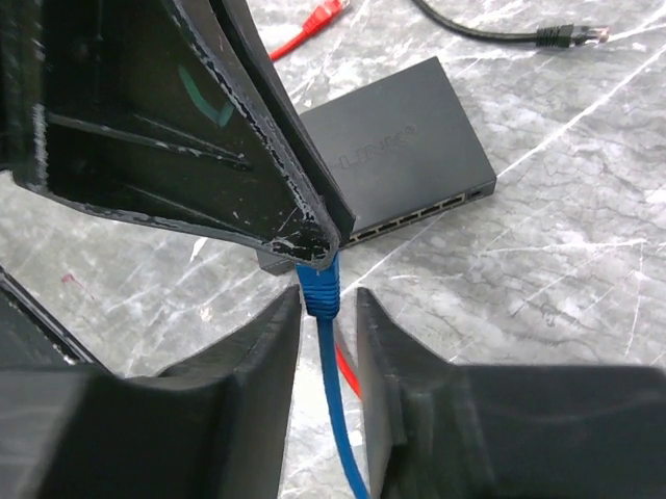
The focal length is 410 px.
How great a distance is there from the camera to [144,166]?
0.115 meters

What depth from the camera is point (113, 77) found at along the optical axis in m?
0.104

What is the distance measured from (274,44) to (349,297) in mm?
229

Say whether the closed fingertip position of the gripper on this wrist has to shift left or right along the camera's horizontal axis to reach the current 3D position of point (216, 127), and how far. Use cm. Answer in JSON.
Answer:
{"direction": "left", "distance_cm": 2.7}

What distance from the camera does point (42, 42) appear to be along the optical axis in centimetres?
8.7

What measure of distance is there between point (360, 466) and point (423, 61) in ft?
0.865

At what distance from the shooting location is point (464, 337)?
0.249 meters

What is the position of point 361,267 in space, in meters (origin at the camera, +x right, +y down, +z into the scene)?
(0.014, 0.014, 0.277)

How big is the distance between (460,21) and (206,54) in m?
0.280

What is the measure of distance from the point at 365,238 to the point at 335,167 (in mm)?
51

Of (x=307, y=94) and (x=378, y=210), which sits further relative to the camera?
(x=307, y=94)

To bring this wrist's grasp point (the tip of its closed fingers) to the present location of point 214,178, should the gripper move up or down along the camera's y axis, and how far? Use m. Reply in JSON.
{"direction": "up", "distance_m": 0.038}

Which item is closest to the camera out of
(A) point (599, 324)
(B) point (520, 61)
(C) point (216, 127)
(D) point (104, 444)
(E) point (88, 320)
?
(D) point (104, 444)

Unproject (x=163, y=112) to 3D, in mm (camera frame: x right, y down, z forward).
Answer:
(-46, -35, 107)

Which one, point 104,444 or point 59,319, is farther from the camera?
point 59,319

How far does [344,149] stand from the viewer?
27.4 centimetres

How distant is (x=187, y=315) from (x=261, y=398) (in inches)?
9.45

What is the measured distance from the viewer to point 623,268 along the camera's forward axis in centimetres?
23.7

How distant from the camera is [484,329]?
0.812 ft

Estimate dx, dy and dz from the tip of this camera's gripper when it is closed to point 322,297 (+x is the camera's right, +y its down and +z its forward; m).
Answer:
(-0.001, -0.001, -0.008)

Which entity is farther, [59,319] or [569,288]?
[59,319]

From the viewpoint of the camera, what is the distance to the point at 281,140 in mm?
108

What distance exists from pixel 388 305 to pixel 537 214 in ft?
0.361

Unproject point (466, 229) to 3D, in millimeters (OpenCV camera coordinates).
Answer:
(82, -12, 266)

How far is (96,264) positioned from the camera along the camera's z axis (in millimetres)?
334

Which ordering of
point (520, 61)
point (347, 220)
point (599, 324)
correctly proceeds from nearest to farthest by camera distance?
1. point (347, 220)
2. point (599, 324)
3. point (520, 61)

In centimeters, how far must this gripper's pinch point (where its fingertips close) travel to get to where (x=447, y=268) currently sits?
13.5
